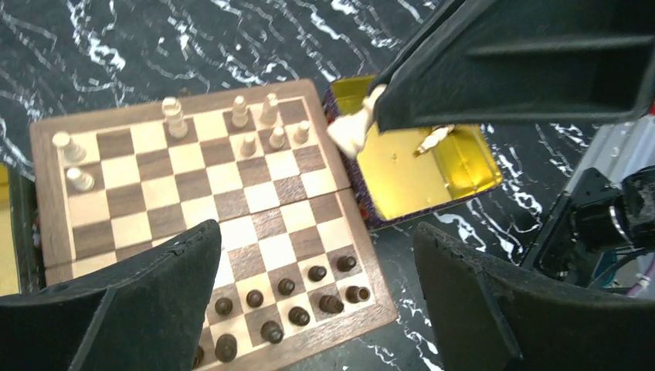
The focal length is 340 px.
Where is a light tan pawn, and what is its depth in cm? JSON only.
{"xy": [73, 151], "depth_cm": 30.1}
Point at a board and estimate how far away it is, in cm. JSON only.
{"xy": [174, 183], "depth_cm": 32.4}
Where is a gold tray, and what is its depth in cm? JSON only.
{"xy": [415, 185], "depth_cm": 41.0}
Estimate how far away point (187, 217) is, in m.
0.317
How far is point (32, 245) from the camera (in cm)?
27.1
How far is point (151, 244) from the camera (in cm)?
30.2
